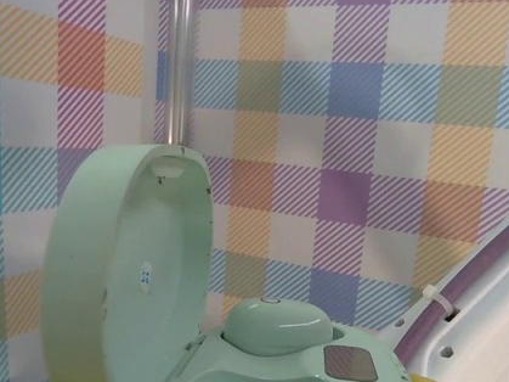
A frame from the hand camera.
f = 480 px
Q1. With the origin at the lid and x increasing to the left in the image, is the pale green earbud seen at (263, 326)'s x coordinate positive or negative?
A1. negative

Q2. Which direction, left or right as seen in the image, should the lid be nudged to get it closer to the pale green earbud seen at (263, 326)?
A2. right

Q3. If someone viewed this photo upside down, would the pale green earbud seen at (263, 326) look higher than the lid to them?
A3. yes

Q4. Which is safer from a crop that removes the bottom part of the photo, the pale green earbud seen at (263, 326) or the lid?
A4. the lid

